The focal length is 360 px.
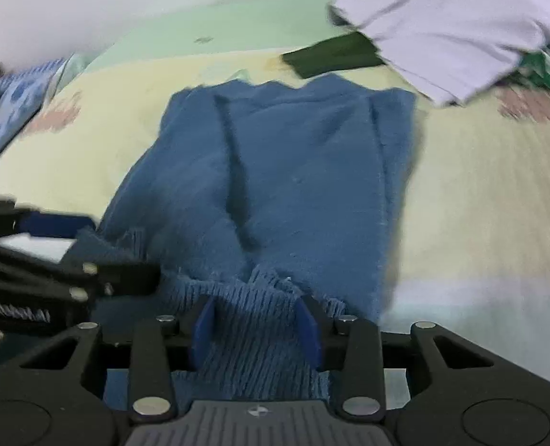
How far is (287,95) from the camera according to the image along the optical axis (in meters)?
0.315

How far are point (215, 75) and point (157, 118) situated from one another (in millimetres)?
93

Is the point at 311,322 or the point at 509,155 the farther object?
the point at 509,155

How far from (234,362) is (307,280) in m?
0.065

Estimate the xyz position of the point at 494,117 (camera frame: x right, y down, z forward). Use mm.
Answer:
(196, -92, 265)

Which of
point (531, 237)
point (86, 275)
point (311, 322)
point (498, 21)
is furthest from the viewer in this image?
point (498, 21)

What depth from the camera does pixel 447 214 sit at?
0.217 metres

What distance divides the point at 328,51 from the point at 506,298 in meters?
0.320

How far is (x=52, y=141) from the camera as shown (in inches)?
15.21

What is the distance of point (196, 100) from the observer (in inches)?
11.98

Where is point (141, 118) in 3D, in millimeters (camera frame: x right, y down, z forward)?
(-148, -117, 368)

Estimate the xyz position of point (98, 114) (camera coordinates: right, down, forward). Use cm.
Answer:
(-22.2, -13.8, 40.0)

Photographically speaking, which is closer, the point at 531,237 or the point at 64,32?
the point at 531,237

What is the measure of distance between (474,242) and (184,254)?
6.95 inches

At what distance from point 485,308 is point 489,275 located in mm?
23

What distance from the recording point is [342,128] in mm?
253

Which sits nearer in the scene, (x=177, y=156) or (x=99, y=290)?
(x=99, y=290)

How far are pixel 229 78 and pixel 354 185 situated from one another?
9.67 inches

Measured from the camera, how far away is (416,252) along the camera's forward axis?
205mm

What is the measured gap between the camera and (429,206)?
22.4 centimetres

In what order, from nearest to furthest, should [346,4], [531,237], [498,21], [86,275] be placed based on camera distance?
[86,275], [531,237], [498,21], [346,4]

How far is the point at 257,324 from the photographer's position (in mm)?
134

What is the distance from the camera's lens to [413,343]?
0.084 metres
